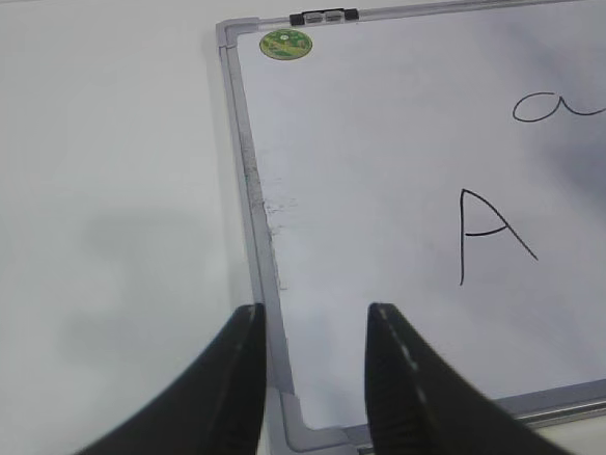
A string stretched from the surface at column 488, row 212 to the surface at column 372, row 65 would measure 7.8 inches.
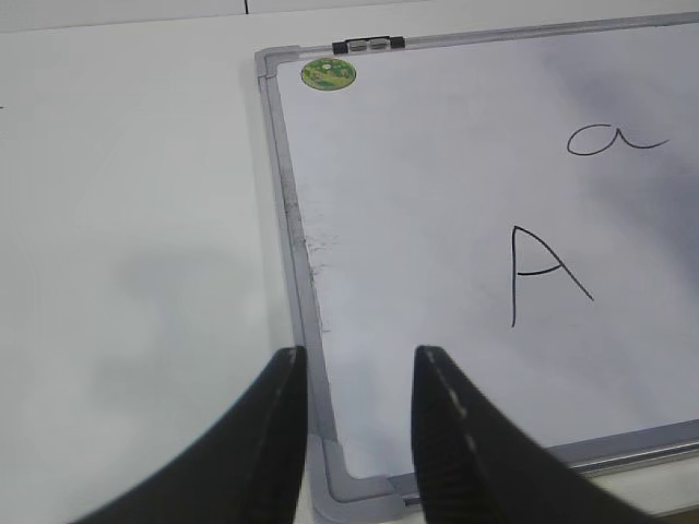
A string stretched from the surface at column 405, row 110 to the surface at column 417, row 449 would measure 16.3 inches.
